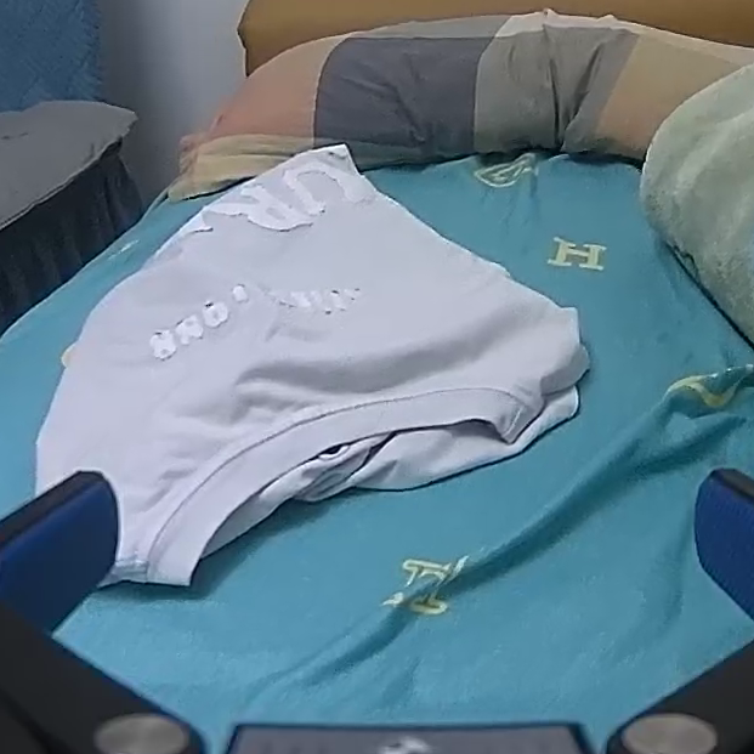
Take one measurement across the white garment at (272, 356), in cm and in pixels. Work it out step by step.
Physical size: about 26.9 cm
Opposite edges: (37, 449), (499, 267)
Apparent size = sqrt((499 - 37)^2 + (449 - 267)^2) = 497 px
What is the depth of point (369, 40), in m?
0.934
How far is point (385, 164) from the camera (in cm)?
88.1
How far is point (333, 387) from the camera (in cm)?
42.4
